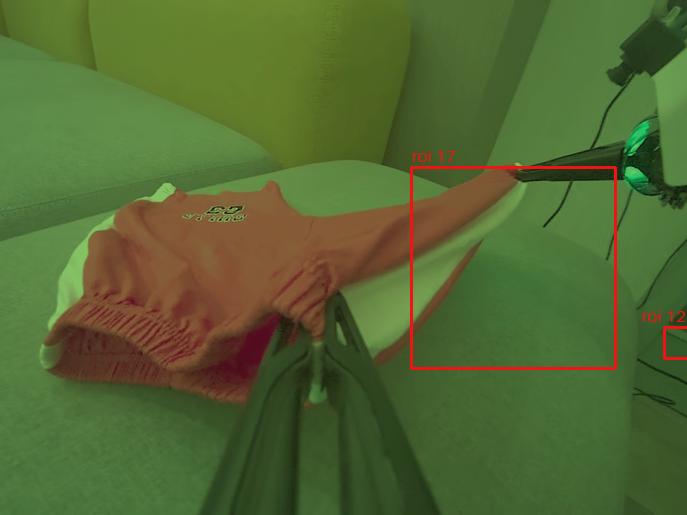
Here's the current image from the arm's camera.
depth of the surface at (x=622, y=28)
79.8 cm
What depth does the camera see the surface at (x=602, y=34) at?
82.8 cm
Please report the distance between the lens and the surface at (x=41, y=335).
19.1 cm
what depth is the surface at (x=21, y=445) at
14.0 cm
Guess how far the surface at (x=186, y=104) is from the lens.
91.7 cm
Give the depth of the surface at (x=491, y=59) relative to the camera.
75.6 cm
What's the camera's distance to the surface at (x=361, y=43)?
67.8 cm
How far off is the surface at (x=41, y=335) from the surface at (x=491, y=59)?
87.4 cm
